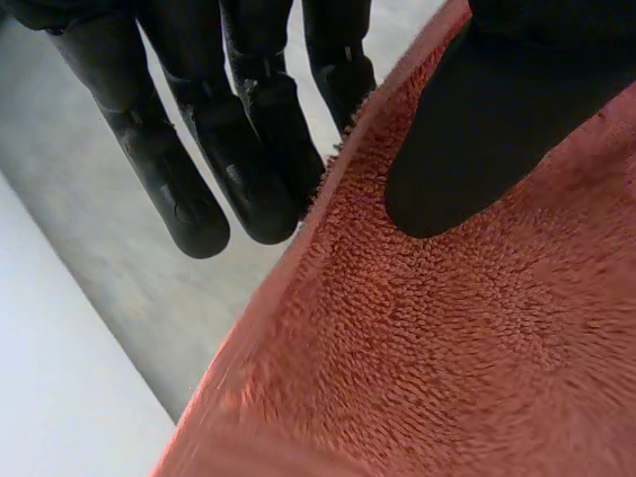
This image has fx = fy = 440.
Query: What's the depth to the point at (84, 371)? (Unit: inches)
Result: 22.3 in.
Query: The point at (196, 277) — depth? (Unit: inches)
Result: 24.4 in.
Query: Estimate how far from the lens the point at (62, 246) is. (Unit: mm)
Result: 702 mm.
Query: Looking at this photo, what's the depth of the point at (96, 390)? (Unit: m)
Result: 0.555 m.
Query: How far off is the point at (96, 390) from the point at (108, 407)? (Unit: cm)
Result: 2.7 cm.
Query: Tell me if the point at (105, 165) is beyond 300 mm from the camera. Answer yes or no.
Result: Yes.
